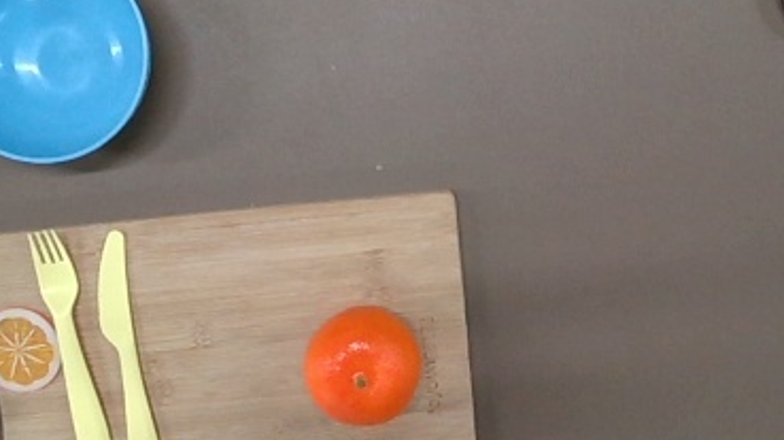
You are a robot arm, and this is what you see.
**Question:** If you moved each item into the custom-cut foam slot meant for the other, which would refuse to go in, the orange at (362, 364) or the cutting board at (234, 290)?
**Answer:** the cutting board

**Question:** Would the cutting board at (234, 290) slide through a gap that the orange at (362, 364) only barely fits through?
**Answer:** no

